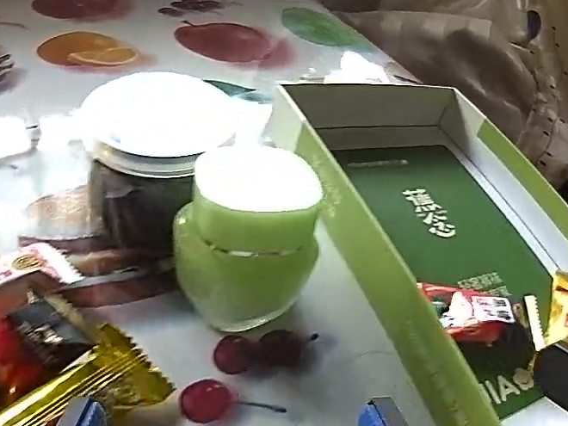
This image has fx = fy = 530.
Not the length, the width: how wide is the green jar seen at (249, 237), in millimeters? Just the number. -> 60
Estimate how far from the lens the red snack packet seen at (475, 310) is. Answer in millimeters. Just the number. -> 234
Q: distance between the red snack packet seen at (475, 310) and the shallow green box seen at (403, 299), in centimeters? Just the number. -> 4.5
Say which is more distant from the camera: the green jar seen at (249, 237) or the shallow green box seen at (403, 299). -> shallow green box
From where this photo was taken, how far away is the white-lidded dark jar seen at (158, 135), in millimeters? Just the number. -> 214
